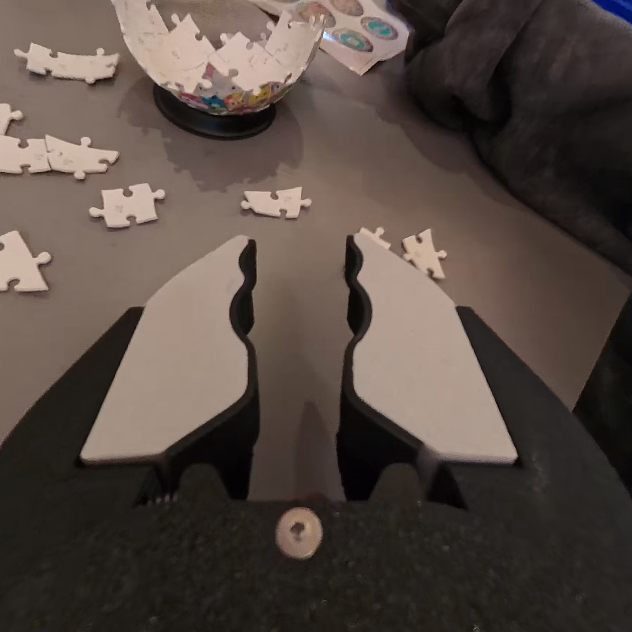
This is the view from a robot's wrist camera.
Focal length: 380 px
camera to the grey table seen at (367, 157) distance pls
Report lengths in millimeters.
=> Depth: 290 millimeters.
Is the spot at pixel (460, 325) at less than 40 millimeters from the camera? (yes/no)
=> no
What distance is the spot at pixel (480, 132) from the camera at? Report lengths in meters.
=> The depth is 0.323 meters.
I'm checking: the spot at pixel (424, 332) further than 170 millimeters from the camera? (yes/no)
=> no
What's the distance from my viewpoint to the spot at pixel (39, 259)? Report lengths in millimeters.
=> Looks like 185 millimeters.
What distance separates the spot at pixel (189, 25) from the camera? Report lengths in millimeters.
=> Roughly 258 millimeters from the viewpoint.
